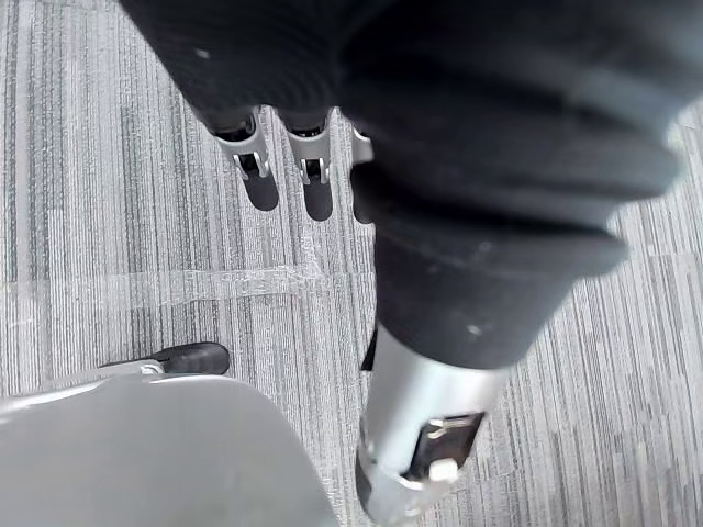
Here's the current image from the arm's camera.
<question>How much distance separates the camera from the spot at [223, 88]?</question>
<answer>Around 63 millimeters.</answer>
<question>Can you tell me which is farther away, the spot at [589, 325] or the spot at [503, 426]?</question>
<answer>The spot at [589, 325].</answer>
<question>Along the viewing direction, how far away is the spot at [124, 163]?</question>
<answer>Around 525 millimeters.</answer>
<question>What depth would a depth sensor at the camera report for the spot at [136, 134]?</question>
<answer>Around 536 millimeters.</answer>
<question>How far off is the spot at [586, 239] from whoever took this picture?</question>
<answer>Around 55 millimeters.</answer>
<question>Depth reading at the spot at [268, 37]?</question>
<answer>Around 52 millimeters.</answer>
